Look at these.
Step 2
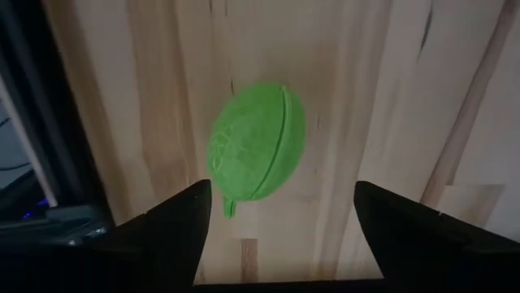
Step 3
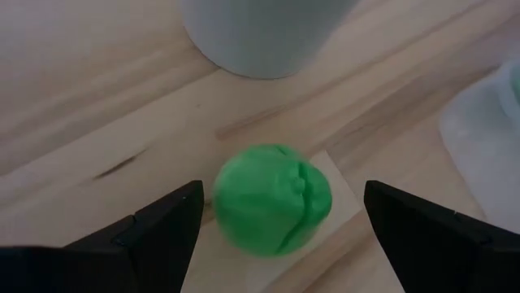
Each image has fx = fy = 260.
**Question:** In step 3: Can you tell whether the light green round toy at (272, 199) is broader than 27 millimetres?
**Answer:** Yes

